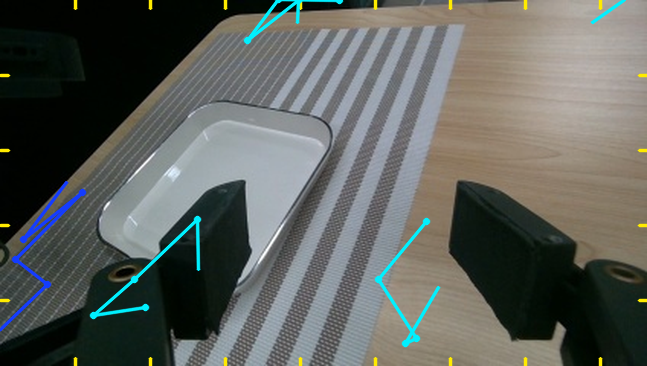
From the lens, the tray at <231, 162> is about 27.6 centimeters away.
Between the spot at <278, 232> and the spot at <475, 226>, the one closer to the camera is the spot at <475, 226>.
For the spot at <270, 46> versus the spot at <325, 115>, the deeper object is the spot at <270, 46>.
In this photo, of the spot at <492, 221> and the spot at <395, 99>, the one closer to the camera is the spot at <492, 221>.
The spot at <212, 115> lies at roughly 30.4 centimeters from the camera.
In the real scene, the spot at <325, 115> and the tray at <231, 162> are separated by 8.8 centimeters, point to point.
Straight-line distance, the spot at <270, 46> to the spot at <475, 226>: 34.3 centimeters.
